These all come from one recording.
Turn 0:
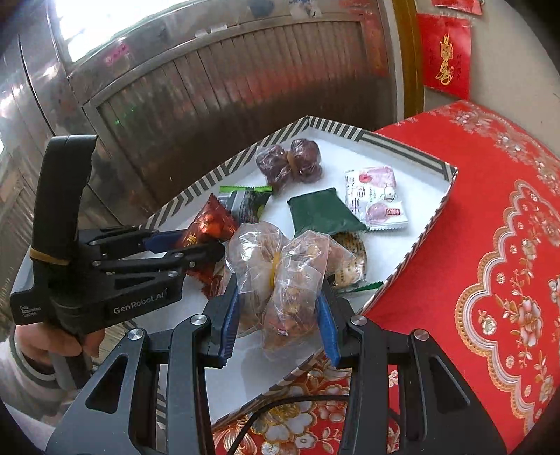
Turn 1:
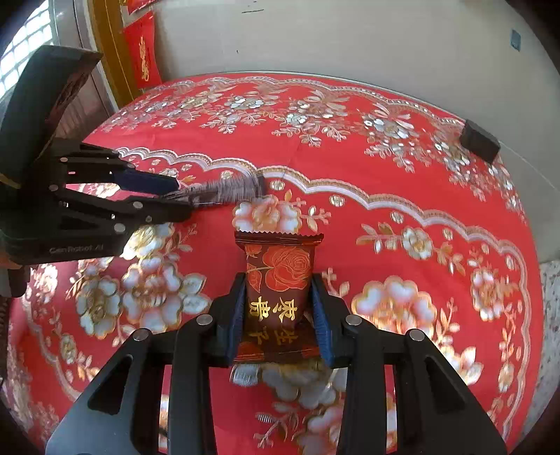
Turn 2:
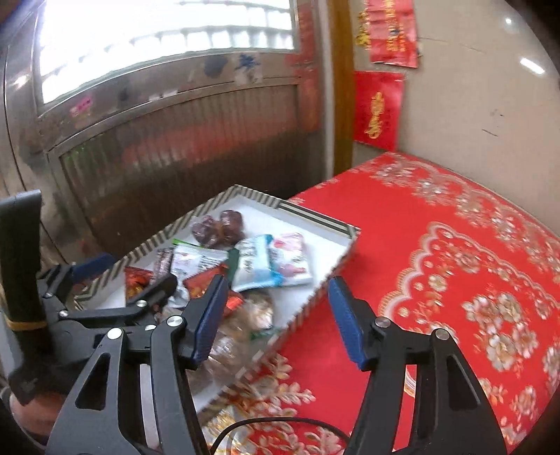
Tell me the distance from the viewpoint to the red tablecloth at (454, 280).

Roughly 8.1in from the viewpoint.

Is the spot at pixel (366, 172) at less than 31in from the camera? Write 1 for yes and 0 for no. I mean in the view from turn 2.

1

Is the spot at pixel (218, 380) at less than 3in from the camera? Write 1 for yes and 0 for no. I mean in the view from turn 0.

0

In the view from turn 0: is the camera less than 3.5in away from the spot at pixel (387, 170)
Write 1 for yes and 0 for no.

0

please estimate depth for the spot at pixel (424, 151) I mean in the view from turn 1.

7.9in or so.

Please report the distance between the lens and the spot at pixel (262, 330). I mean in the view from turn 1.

I'd estimate 3.9in.

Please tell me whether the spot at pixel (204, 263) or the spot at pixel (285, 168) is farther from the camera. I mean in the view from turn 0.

That would be the spot at pixel (285, 168).

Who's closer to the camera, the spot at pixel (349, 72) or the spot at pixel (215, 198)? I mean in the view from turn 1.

The spot at pixel (215, 198) is nearer.

